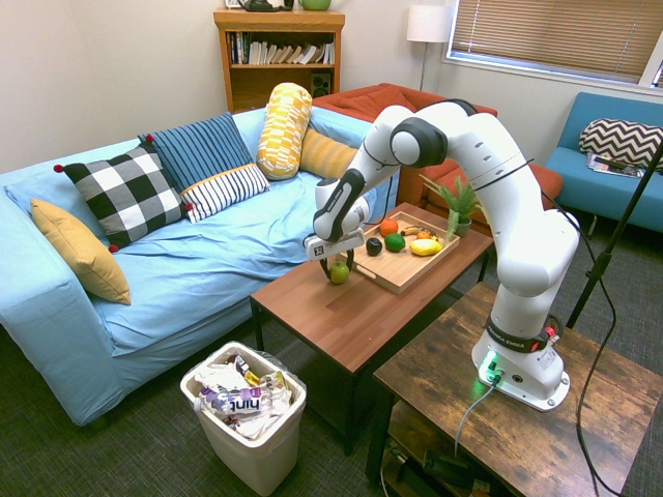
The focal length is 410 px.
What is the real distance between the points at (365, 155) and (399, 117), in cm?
12.7
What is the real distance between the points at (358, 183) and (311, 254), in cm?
36.9
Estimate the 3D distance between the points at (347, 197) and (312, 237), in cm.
28.8
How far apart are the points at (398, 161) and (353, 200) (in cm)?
14.7
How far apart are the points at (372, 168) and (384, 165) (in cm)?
3.1
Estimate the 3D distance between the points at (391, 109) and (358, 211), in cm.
32.3
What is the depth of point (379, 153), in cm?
96.5
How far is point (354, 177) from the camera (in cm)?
100.5
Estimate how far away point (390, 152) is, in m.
0.953
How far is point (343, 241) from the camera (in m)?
1.328
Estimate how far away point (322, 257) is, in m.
1.325
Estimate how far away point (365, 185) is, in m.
1.011
